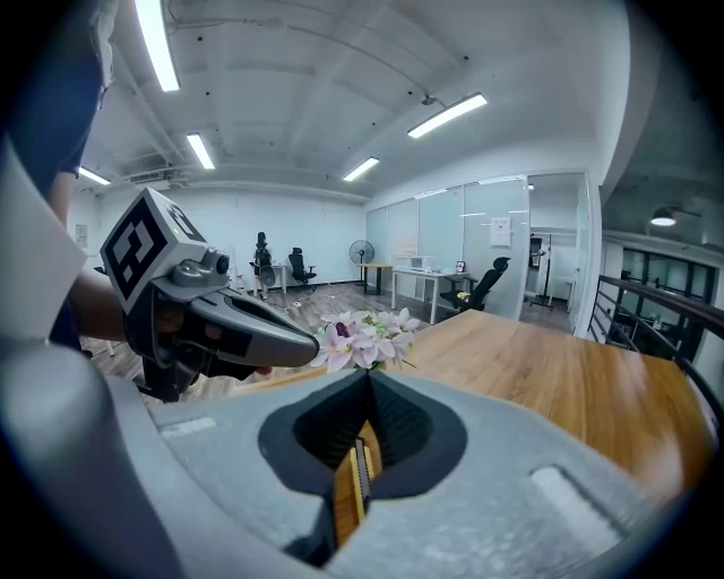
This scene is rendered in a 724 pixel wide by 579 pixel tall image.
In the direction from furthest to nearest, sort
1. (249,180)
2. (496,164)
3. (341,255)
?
(341,255)
(249,180)
(496,164)

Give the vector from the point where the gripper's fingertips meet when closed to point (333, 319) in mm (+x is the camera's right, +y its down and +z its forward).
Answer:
(-49, 6, 180)

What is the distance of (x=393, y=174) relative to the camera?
162.59 inches

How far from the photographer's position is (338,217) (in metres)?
5.060

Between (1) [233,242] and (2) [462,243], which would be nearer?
(2) [462,243]

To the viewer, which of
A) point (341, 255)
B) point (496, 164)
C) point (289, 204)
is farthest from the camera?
point (341, 255)

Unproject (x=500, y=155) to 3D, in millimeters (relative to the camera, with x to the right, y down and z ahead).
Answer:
(2266, -2192, 1994)

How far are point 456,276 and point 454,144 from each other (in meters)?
2.712

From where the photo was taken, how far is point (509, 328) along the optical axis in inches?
21.98

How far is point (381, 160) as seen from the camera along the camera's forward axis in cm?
382.2

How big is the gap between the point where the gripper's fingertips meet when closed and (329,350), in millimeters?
157

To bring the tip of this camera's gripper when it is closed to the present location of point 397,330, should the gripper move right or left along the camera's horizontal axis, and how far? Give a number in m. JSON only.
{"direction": "right", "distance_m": 0.065}

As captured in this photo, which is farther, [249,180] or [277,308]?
[249,180]

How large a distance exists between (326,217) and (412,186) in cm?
262.5

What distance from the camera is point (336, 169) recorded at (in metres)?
4.441

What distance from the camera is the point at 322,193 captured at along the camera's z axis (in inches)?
172.82

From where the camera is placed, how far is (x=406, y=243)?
405.1 cm

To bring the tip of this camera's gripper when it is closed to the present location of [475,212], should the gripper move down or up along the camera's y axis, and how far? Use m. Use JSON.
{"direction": "up", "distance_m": 1.357}

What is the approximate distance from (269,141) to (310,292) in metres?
3.942

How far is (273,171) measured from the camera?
3.730 metres

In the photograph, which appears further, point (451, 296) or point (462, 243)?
point (462, 243)

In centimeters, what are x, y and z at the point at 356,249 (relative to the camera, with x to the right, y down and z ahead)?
(-28.6, -114.0, 529.9)

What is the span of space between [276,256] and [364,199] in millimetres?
3155

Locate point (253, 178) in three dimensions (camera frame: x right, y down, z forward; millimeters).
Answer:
(-2904, -2786, 3521)

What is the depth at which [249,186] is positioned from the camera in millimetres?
3434

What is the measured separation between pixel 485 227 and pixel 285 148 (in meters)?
4.875

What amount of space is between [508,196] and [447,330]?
2.944 metres
